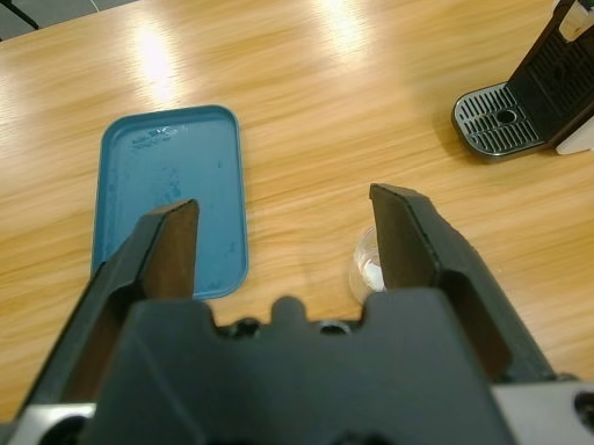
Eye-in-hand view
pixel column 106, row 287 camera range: 0.07 m
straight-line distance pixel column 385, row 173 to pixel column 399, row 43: 0.19 m
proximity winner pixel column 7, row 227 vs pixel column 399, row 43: pixel column 7, row 227
